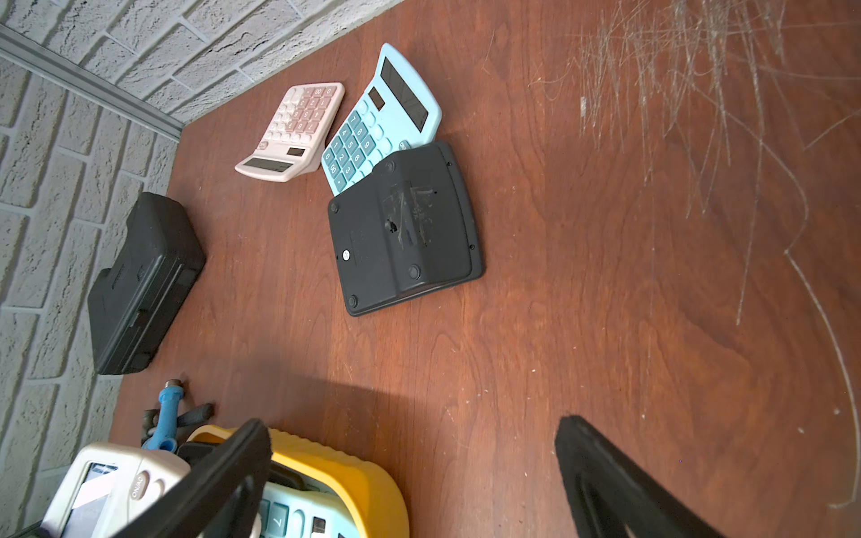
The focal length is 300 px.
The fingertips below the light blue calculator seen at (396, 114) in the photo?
yes
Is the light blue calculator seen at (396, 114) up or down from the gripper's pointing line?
up
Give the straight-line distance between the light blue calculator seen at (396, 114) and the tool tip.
278 mm
